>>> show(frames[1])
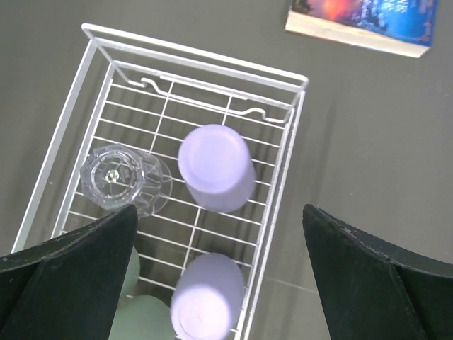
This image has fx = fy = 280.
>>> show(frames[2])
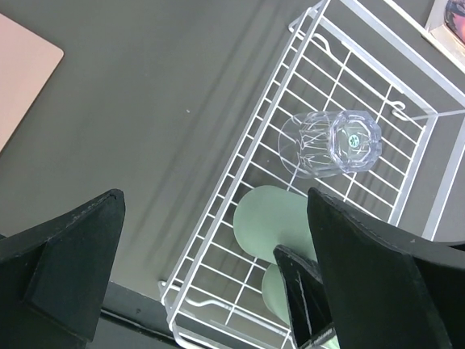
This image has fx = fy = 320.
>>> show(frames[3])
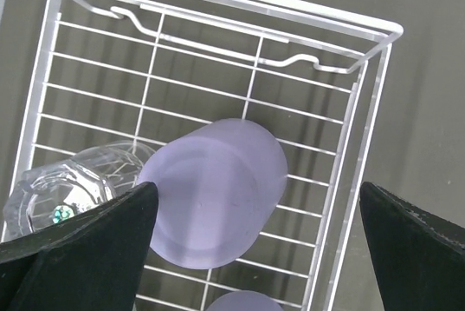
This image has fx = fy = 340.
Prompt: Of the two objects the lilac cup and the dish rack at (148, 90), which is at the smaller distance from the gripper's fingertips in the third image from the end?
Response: lilac cup

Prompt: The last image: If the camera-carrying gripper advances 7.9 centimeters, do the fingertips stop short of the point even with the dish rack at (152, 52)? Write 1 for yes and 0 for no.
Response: 1

